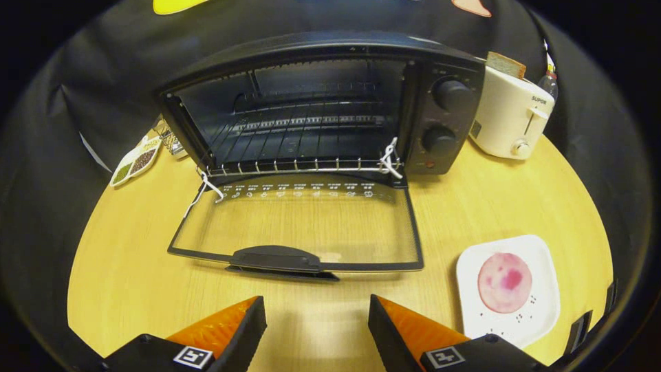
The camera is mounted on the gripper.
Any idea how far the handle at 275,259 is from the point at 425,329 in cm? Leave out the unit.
13.7
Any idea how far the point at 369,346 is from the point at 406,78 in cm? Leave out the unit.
26.4
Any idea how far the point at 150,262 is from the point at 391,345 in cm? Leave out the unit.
30.3
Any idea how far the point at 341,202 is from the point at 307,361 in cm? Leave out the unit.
19.7
